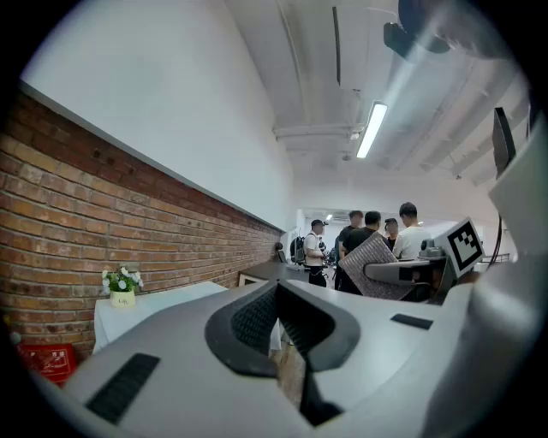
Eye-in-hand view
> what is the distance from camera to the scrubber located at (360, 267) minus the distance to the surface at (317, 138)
About -5.2 feet.
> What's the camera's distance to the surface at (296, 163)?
About 9.9 feet.
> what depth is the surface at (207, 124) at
About 2.1 feet.
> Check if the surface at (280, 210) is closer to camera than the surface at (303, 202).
Yep.
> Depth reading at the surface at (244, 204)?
About 3.9 feet.
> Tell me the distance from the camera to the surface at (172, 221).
About 2.2 feet.
